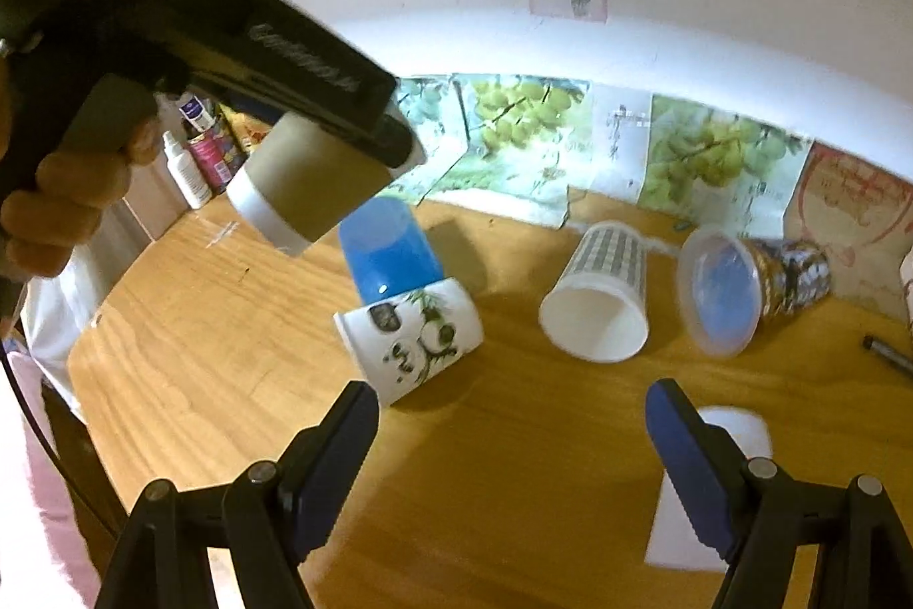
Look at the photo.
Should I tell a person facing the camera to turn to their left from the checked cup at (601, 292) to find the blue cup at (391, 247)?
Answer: no
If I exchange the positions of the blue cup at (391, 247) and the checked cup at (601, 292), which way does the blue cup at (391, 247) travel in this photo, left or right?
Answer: right
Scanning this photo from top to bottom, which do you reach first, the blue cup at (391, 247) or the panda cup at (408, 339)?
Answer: the blue cup
